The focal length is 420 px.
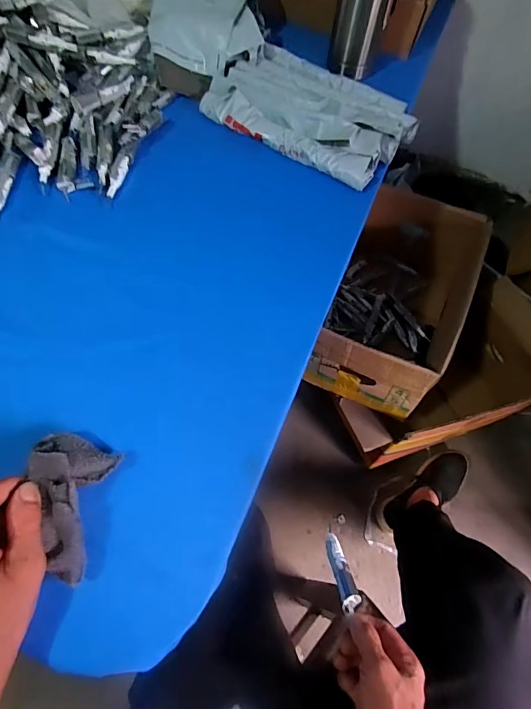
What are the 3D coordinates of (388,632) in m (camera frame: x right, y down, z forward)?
(0.131, 0.295, 0.447)

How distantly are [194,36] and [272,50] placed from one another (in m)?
0.12

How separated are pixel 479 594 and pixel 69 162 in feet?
2.46

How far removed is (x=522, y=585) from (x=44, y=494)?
56.8 cm

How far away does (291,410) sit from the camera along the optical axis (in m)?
1.05

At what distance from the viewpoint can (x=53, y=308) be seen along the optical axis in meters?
0.49

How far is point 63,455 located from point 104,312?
20.1cm

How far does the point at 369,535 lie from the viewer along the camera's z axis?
3.199 feet

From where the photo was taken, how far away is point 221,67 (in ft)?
2.04

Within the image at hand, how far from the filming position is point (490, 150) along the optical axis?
1.04 m

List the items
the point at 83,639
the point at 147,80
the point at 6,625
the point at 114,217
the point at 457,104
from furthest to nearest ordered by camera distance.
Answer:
1. the point at 457,104
2. the point at 147,80
3. the point at 114,217
4. the point at 83,639
5. the point at 6,625

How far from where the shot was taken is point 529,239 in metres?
1.10

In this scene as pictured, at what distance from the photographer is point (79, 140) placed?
561 millimetres

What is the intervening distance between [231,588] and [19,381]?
0.34 metres

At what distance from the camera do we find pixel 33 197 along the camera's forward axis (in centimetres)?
53.2

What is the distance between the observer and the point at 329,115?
565mm

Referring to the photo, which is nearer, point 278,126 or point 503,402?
point 278,126

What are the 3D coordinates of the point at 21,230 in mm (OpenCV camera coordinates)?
(-300, -152, 516)

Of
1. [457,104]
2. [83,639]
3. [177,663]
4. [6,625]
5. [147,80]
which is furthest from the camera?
[457,104]

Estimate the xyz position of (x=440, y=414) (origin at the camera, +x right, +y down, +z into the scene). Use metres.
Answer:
(0.457, 0.155, 1.095)

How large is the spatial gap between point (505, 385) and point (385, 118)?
28.95 inches

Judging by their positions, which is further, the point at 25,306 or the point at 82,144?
the point at 82,144

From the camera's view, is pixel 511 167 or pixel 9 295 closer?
pixel 9 295
